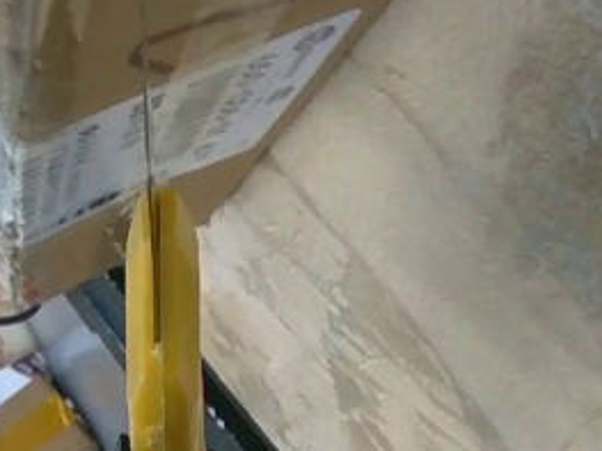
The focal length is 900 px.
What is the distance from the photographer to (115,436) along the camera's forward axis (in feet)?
2.75

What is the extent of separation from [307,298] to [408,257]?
0.233 feet

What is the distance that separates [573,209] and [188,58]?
0.07 metres

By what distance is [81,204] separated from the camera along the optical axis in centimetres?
18.2

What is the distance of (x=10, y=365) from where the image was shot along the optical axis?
1.07 meters

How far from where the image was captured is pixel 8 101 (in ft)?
0.41

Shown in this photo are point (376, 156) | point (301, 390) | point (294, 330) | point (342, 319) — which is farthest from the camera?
point (301, 390)

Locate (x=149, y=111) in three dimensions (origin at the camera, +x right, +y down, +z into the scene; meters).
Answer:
(-0.025, -0.018, 0.149)

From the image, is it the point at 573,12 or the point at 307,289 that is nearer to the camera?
the point at 573,12

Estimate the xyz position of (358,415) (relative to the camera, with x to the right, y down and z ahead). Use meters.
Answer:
(0.018, 0.062, 0.292)

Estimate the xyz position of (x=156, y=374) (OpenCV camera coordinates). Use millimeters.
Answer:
(-15, 16, 95)

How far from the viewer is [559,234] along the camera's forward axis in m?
0.17

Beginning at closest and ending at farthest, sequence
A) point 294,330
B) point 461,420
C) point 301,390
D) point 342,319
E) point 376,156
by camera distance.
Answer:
1. point 376,156
2. point 461,420
3. point 342,319
4. point 294,330
5. point 301,390

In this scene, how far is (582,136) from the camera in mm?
151

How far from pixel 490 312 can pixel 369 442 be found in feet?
0.37

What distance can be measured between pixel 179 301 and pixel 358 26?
0.326ft

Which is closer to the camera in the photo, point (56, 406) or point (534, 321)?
point (534, 321)

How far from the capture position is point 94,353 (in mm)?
704

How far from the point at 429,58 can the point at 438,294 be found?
0.194ft

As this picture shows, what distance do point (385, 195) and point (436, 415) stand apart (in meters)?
0.07

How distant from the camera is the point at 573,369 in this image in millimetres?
181

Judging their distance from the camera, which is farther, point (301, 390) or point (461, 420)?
point (301, 390)

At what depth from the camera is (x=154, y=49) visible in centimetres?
12.6
